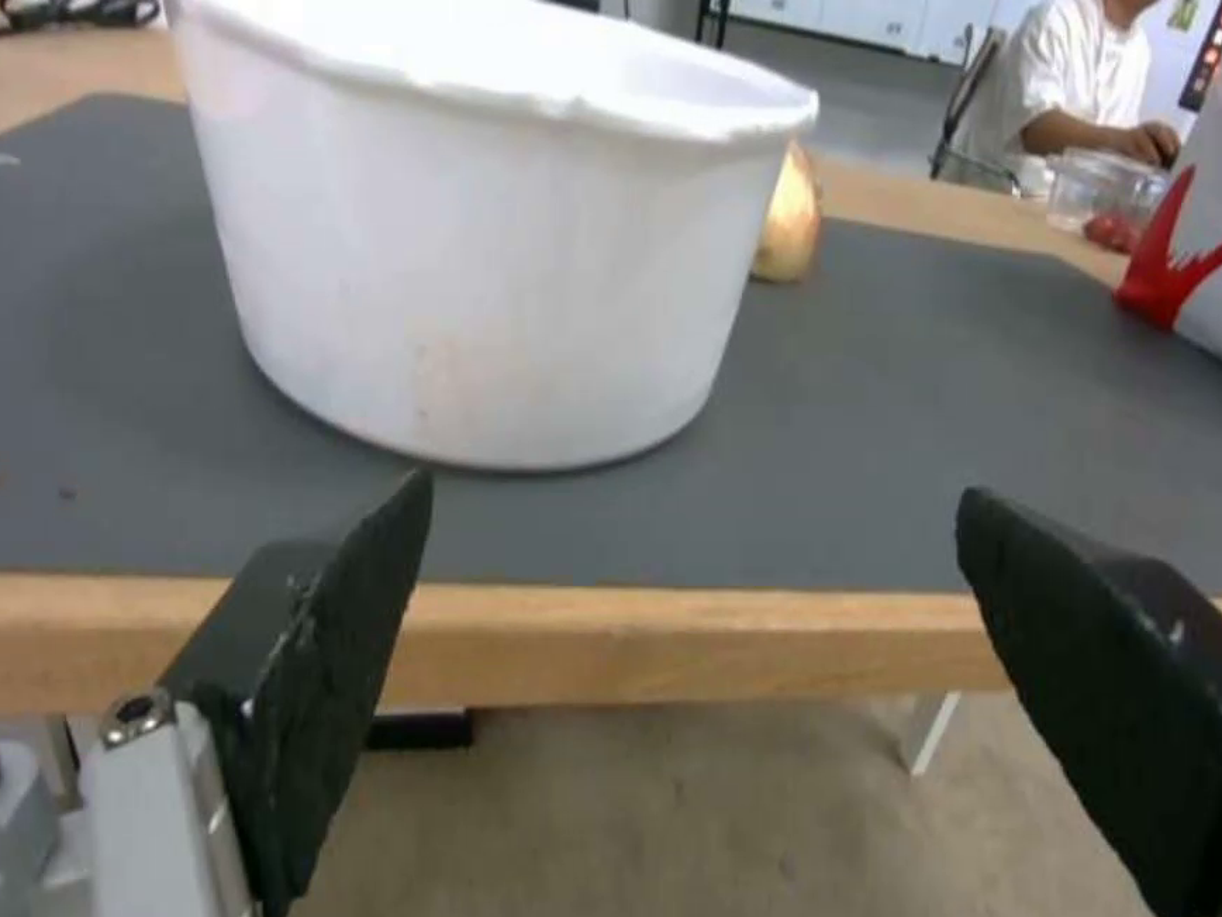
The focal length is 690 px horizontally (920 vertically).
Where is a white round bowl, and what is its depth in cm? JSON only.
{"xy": [472, 241], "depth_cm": 18.6}
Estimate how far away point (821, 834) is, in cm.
113.6
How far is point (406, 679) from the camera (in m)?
0.196
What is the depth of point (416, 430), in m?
0.221
